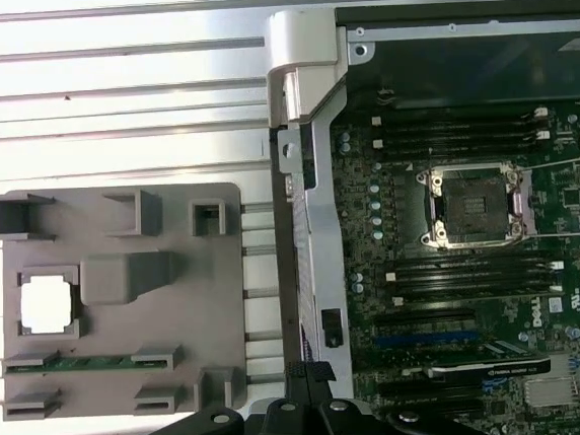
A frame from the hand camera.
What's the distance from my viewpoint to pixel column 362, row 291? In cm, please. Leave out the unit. 35.7
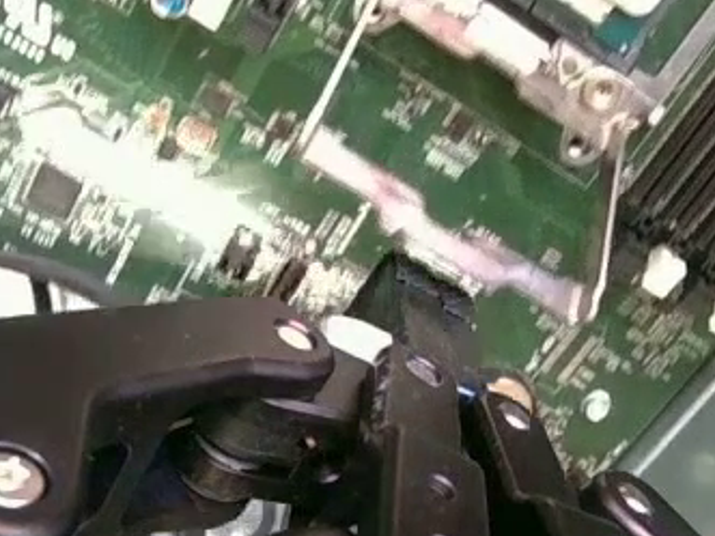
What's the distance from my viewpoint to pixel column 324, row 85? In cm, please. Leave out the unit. 20.0
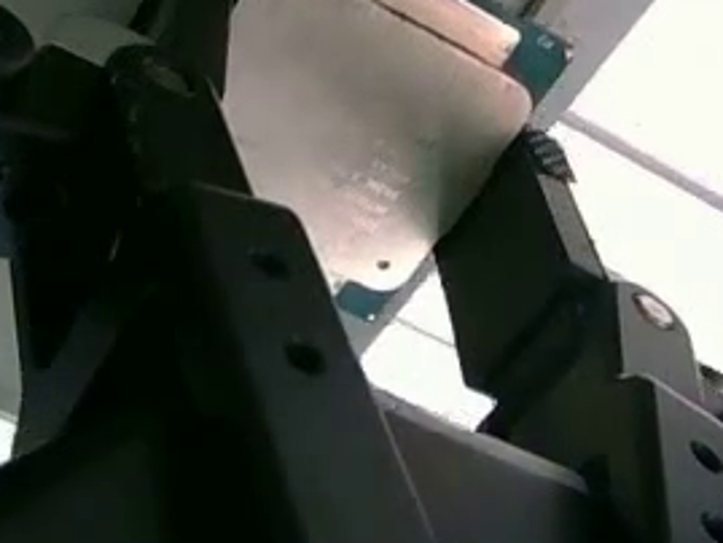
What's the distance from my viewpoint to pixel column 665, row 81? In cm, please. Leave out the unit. 19.9
